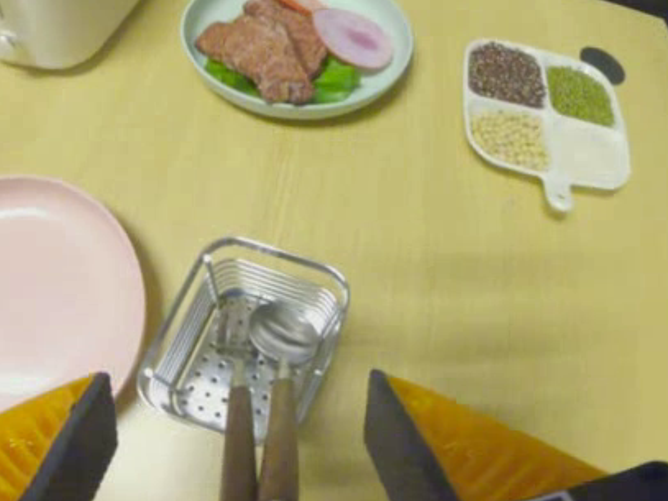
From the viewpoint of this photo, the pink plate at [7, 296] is 31.8 centimeters away.
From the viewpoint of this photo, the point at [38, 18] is 34.2 centimeters away.
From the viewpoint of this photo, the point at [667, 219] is 40.5 centimeters away.
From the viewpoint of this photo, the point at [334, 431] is 31.6 centimeters away.
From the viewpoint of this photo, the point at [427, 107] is 43.3 centimeters away.
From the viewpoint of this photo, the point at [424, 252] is 37.5 centimeters away.
